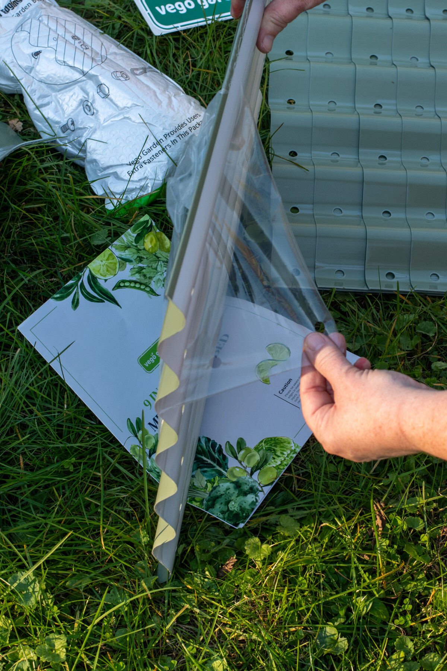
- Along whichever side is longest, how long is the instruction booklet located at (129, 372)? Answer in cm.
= 27
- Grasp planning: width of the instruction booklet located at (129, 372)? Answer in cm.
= 17
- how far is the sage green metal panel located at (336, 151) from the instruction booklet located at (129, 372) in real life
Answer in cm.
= 33
